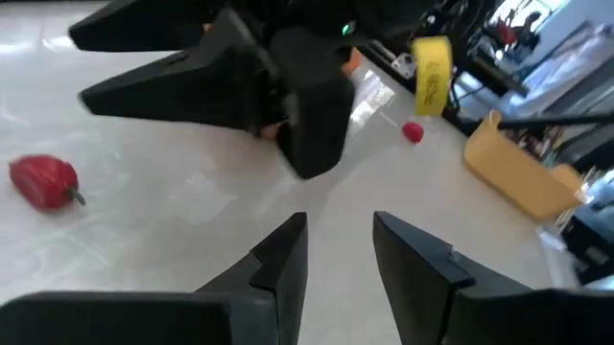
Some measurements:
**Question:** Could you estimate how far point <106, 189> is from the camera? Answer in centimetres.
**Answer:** Looks like 21.6 cm.

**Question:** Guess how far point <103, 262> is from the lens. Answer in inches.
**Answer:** The depth is 7.3 in.

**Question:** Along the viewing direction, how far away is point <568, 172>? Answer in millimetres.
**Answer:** Approximately 589 mm.

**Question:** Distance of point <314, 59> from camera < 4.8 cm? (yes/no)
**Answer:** No

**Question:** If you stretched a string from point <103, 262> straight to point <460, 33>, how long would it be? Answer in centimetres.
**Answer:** That's roughly 64.1 cm.

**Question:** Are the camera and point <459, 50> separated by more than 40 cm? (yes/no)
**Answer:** Yes

